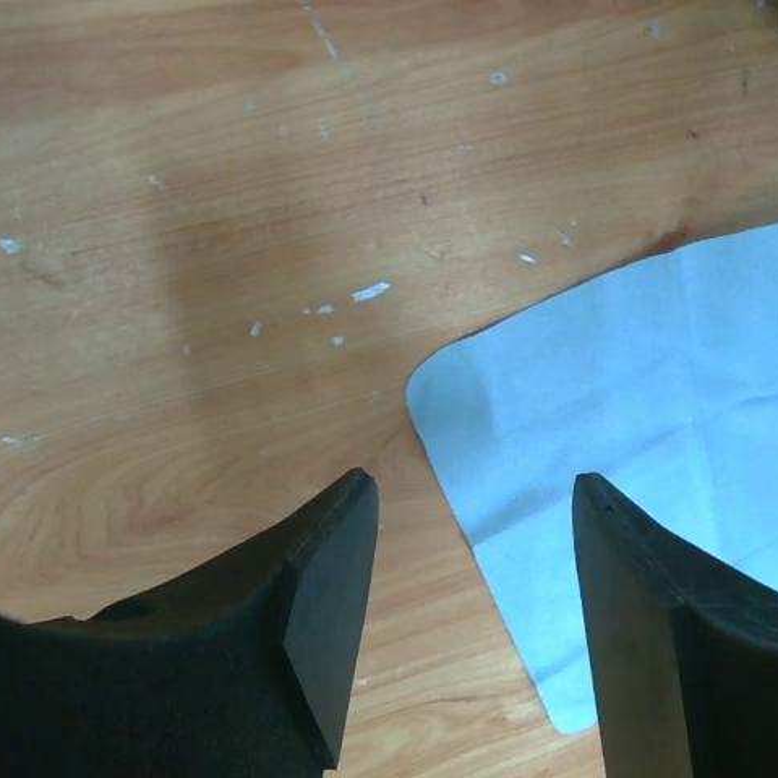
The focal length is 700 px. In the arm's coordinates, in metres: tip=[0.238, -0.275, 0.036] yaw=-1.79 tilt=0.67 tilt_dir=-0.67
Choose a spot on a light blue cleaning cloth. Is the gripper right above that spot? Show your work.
Light blue cleaning cloth: at (694, 380)
Where the gripper would land: (437, 440)
Error right in the picture ≈ 0.075 m
Error up in the picture ≈ 0.010 m
Picture right, in the arm's axes = (cos(yaw), sin(yaw)) = (cos(-1.79), sin(-1.79)) = (-0.217, -0.976)
Picture up, in the arm's axes = (-sin(yaw), cos(yaw)) = (0.976, -0.217)
Move = error right × picture right + error up × picture up = 0.075 × (-0.217, -0.976) + 0.010 × (0.976, -0.217) = (-0.007, -0.075) m
Goal = tip + move = (0.238, -0.275) + (-0.007, -0.075) = (0.231, -0.350) m
Length of the move = √((-0.007)² + (-0.075)²) = 0.075 m
Lined up (within 0.02 m)? 0.075 ≥ 0.02, so no
